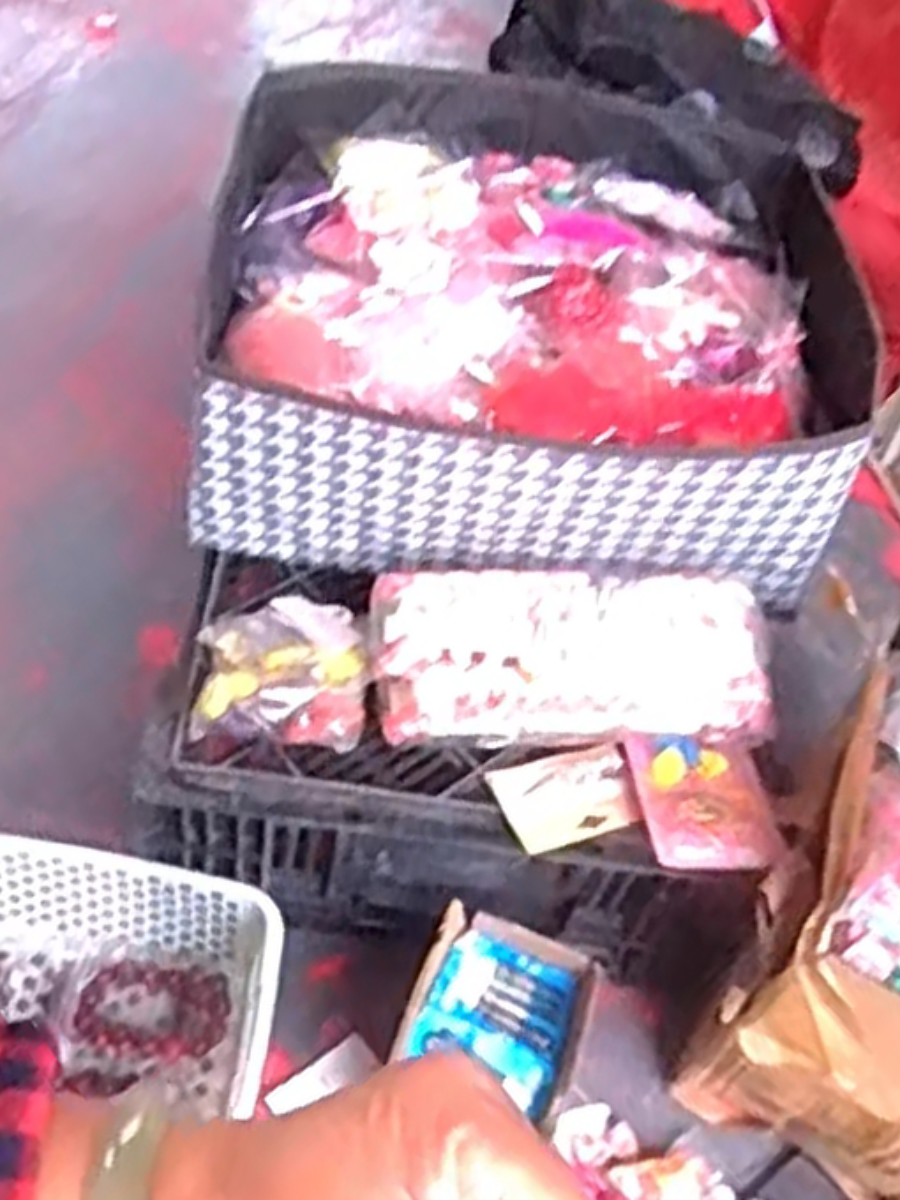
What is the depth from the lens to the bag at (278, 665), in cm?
73.0
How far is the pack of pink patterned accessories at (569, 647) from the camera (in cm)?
73.9
